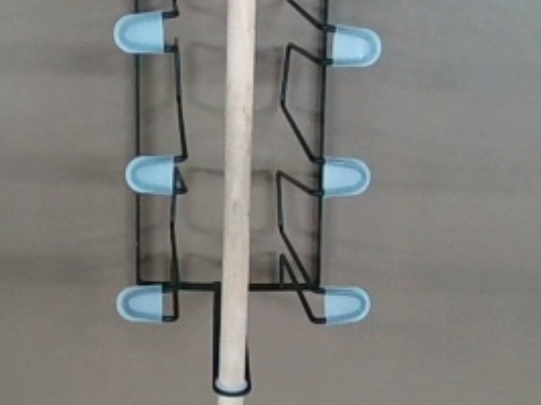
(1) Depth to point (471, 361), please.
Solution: 23.8 inches
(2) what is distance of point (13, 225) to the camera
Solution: 21.8 inches
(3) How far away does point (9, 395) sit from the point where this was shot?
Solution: 23.0 inches
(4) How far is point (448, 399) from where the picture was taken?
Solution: 24.0 inches
